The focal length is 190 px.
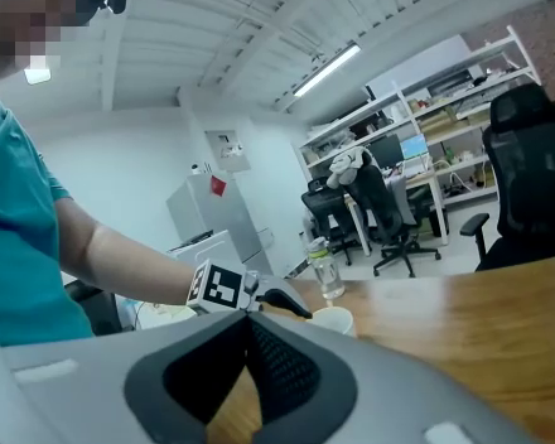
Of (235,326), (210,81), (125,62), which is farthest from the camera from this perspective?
(210,81)

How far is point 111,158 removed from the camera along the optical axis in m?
1.926

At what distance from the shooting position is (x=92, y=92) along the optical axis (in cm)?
160.8

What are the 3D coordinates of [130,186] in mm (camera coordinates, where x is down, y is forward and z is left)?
(-480, 2076, 1950)

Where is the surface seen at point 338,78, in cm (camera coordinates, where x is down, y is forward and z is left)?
(-329.2, 375.7, -150.7)

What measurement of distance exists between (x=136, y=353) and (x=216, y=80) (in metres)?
3.938

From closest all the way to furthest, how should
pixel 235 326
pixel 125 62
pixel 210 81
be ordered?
pixel 235 326
pixel 125 62
pixel 210 81

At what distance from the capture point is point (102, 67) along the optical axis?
1.301m

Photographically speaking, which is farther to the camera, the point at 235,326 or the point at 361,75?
the point at 361,75

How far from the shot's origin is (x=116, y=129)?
78.68 inches

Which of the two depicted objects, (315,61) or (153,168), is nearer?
(153,168)

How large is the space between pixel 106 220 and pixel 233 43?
317.0 centimetres

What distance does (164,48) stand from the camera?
5.697 ft

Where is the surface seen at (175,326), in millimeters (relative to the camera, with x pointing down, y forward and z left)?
(50, 76, 47)

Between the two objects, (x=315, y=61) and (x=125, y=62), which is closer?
(x=125, y=62)

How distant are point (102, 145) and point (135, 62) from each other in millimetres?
1257

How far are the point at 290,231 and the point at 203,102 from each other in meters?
2.899

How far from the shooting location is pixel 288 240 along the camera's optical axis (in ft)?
12.067

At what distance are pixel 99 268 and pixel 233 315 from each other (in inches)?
13.55

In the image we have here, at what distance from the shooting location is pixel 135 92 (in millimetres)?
2133

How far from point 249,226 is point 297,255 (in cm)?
153.6

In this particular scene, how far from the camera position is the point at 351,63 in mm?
3426

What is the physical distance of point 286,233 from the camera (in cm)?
369.1
